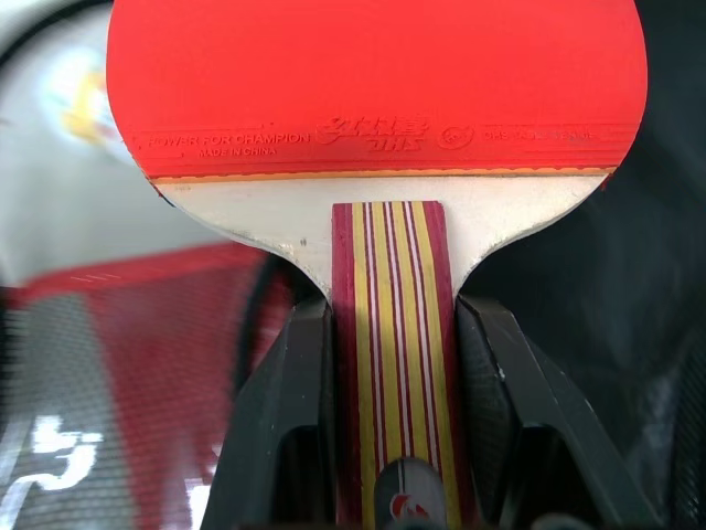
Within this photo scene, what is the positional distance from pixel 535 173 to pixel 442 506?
0.247ft

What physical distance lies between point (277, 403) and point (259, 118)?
6.9 cm

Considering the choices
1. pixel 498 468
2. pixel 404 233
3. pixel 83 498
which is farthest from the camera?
pixel 83 498

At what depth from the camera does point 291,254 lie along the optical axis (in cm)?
9.4

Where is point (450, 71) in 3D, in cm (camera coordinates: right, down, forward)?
(2.5, -4.7, 10.5)

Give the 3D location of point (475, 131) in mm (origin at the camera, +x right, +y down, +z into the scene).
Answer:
(30, -32, 104)

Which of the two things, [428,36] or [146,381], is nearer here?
[428,36]

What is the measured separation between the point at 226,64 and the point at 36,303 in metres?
0.160

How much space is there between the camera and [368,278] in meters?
0.086

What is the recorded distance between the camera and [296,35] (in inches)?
4.04

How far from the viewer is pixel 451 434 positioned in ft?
0.243

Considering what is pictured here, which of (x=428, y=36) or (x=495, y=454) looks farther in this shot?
(x=428, y=36)

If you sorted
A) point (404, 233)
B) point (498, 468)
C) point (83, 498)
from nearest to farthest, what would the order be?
point (498, 468)
point (404, 233)
point (83, 498)

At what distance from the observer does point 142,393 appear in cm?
17.2

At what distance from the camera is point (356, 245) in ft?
0.300

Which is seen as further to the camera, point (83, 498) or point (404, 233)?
point (83, 498)

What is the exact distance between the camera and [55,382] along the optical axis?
182 mm

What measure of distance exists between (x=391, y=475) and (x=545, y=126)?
86mm

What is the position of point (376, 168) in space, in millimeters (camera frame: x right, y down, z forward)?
(7, -23, 102)

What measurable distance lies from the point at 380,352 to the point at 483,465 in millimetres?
24

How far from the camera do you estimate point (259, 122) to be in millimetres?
103

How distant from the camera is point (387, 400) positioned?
0.247 feet
